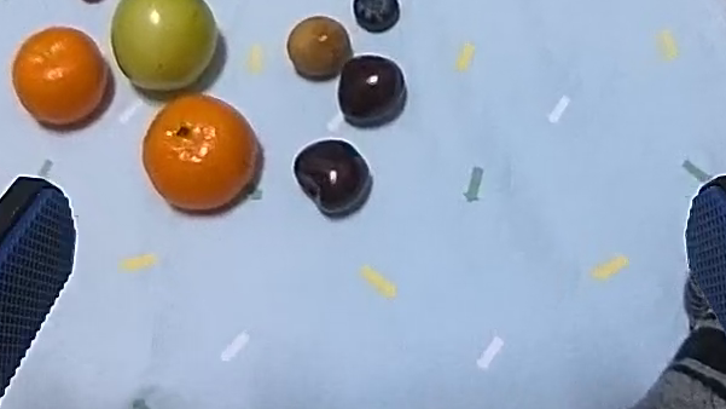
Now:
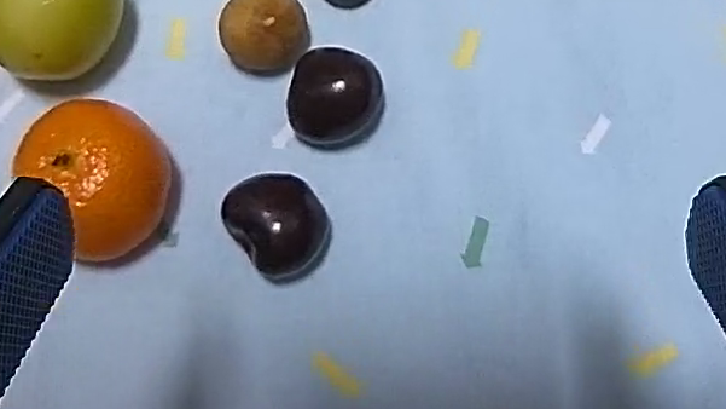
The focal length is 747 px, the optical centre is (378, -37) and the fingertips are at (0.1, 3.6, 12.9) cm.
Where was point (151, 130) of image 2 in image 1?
[242, 115]
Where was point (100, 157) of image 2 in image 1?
[209, 130]
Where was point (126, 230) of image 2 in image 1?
[228, 181]
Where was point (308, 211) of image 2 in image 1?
[355, 165]
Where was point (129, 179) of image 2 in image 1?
[229, 145]
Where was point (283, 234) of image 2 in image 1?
[338, 179]
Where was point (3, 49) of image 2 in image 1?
[131, 65]
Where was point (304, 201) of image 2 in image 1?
[352, 159]
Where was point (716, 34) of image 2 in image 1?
[652, 36]
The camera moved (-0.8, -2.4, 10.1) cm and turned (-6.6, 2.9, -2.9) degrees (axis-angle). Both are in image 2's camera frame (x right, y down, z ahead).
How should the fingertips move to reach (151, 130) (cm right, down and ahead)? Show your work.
Same point in image 1: (242, 115)
Lens distortion: small
Corrected for the turn = (242, 115) rotated by (6.6, -2.9, 2.9) degrees = (200, 20)
Disparity in y = 20 - 130 = -110 px
Pixels from centre = 20 - (-37) = 57 px
Depth = (focal length * move down - pixels from centre * move ahead) / disparity = (747 * (-2.4) - 57 * 10.1) / (-110) = (-1792.8 - 575.7) / (-110) = -2368.5 / (-110) = 21.5 cm
Right of the camera: about -6.9 cm
Down from the camera: about 5.0 cm
From the fingertips = (right, down, depth) - fingertips = (-6.9, 5.0, 21.5) - (0.1, 3.6, 12.9) = (-7.0, 1.4, 8.6) cm
Would closing now pinch that exact spot? no
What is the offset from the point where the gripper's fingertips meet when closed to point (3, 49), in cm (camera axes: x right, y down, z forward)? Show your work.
Same point in image 1: (131, 65)
Lens distortion: too large to triangulate
Depth: about 21.0 cm
Right of the camera: about -11.7 cm
Down from the camera: about 2.7 cm
From the fingertips = (right, down, depth) - fingertips = (-11.7, 2.7, 21.0) - (0.1, 3.6, 12.9) = (-11.8, -0.9, 8.1) cm
Would closing now pinch that exact spot? no
